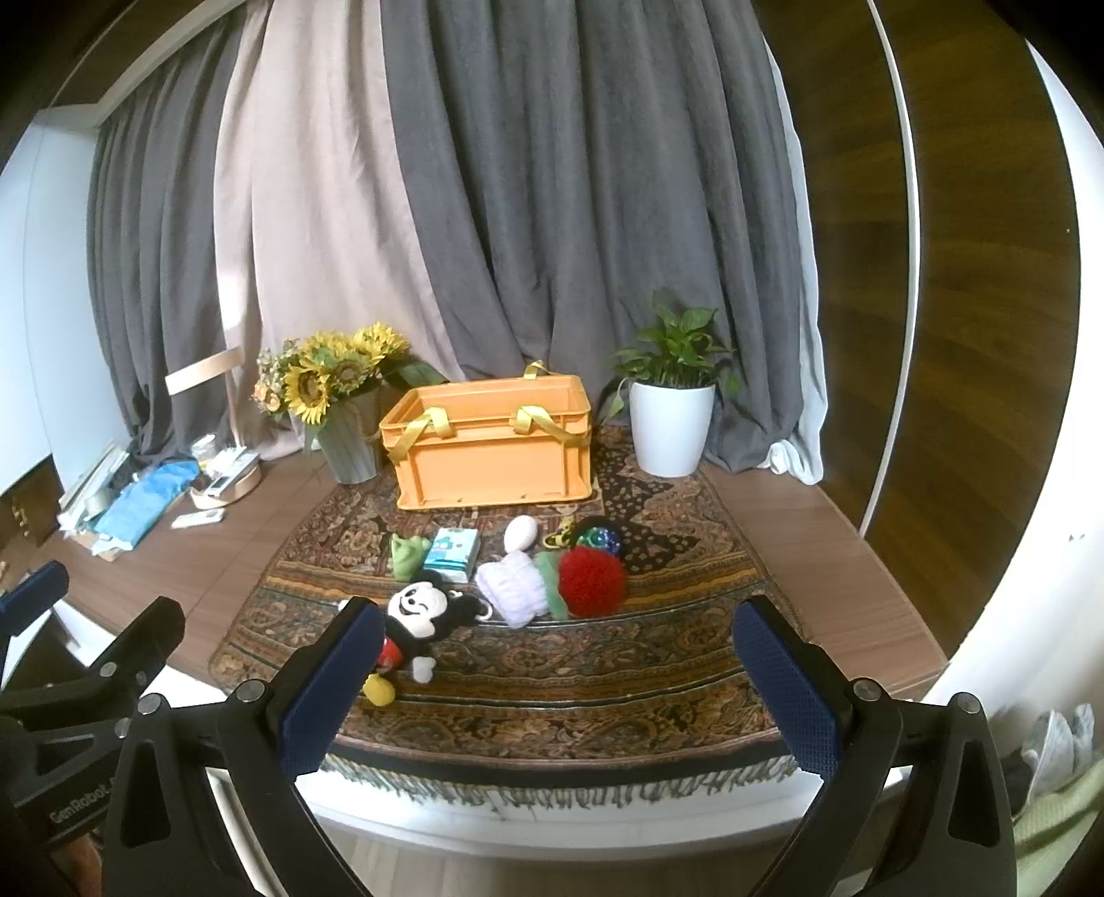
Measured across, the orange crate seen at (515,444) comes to 28.4 centimetres.
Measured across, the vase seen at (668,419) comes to 12.2 centimetres.
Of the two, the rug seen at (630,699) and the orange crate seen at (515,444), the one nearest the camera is the rug.
